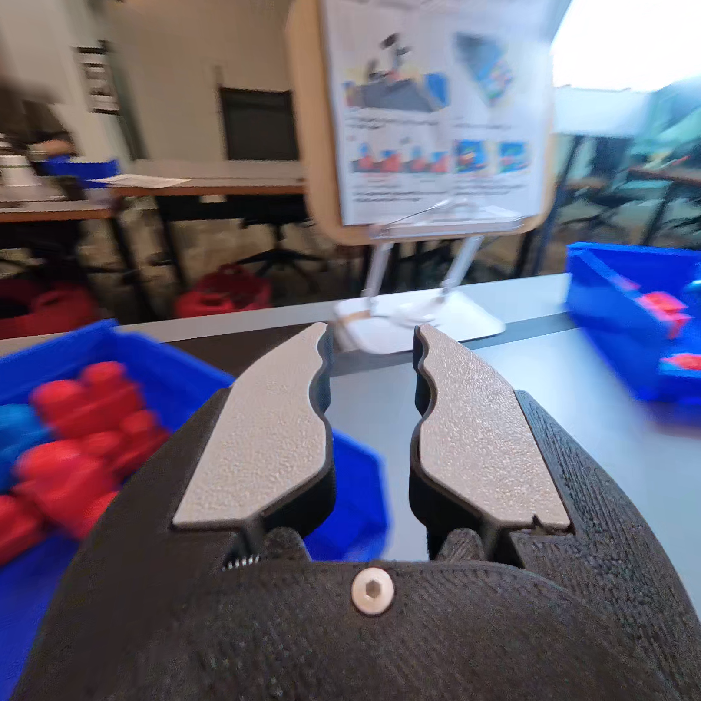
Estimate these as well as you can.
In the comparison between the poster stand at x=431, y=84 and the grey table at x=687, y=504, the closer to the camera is the grey table.
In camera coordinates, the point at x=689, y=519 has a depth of 11 inches.
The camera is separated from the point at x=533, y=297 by 24 inches.
